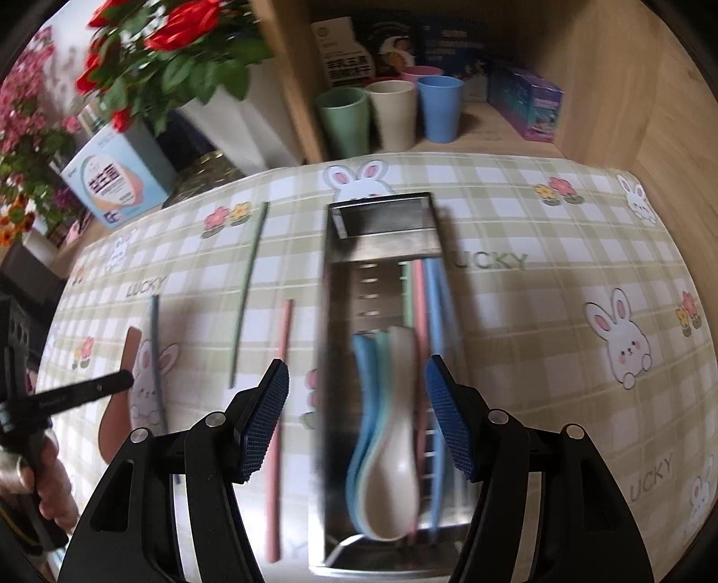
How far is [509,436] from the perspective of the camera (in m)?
0.063

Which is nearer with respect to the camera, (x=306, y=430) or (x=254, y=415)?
(x=254, y=415)

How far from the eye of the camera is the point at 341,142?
0.344m

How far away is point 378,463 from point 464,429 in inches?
3.91

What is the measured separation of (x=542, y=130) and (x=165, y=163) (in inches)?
29.42

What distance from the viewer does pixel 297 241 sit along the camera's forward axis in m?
0.282

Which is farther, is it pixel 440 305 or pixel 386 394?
pixel 440 305

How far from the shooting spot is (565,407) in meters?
0.152

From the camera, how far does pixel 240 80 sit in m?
0.186

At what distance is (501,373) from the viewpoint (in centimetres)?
17.8

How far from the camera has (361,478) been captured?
0.140 meters

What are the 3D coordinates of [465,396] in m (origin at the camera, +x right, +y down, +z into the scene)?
(0.038, 0.034, 0.086)

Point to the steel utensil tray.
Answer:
[382, 215]

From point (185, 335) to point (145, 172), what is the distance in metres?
0.412

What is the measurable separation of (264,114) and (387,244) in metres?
0.238

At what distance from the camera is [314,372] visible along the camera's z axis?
0.208 meters

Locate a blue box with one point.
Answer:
(117, 184)

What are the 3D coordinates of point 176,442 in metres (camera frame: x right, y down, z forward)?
(-0.056, 0.046, 0.066)
